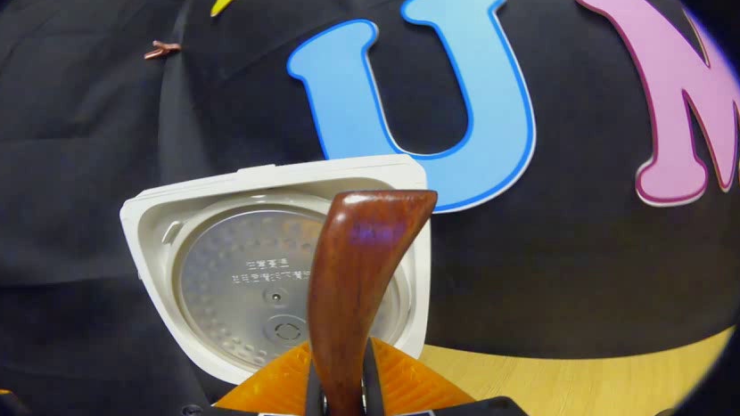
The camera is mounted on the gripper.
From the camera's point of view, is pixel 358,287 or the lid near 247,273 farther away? The lid near 247,273 lies farther out.
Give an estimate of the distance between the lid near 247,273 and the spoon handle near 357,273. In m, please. About 0.136 m, straight-line.
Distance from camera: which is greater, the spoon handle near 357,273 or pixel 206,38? It's pixel 206,38.
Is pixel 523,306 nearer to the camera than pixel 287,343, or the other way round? Pixel 287,343 is closer to the camera.
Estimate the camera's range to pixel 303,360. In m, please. Around 0.105 m.
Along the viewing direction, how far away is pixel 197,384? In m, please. Depth: 0.436 m.
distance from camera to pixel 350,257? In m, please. The camera is 0.072 m from pixel 350,257.
